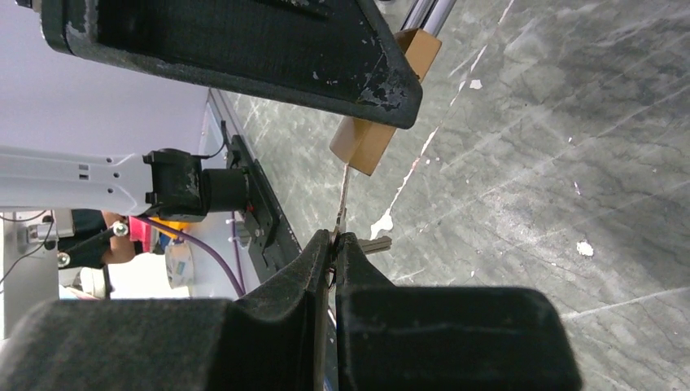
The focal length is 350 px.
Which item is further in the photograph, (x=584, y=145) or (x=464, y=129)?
(x=464, y=129)

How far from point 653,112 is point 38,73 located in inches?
29.96

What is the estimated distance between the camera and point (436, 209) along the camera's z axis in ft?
0.81

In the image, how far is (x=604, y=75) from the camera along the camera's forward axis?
16.3 centimetres

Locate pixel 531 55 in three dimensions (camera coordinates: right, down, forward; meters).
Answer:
(0.098, -0.075, 0.190)

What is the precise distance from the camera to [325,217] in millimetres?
368

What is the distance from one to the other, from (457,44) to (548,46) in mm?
60

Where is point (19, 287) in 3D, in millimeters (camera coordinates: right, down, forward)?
(-730, 206, 768)

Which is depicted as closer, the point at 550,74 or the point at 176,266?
the point at 550,74

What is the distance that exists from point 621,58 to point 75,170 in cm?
45.1

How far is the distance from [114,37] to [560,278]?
207 millimetres

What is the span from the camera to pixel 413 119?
10.2 cm

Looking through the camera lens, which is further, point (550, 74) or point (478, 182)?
point (478, 182)

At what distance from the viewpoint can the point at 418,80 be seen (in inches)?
4.05

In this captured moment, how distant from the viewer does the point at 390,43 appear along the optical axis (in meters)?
0.09

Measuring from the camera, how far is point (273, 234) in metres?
0.46

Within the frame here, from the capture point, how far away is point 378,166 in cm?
29.6
